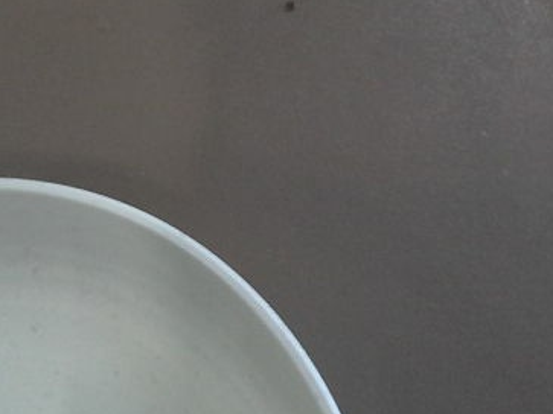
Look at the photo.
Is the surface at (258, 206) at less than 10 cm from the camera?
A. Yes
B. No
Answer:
B. No
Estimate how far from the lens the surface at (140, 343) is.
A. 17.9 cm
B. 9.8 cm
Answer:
A. 17.9 cm
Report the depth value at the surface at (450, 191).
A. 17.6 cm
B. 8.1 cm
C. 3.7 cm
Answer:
A. 17.6 cm
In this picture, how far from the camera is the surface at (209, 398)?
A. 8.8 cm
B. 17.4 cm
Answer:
B. 17.4 cm
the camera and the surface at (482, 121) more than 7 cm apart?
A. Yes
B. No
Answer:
A. Yes
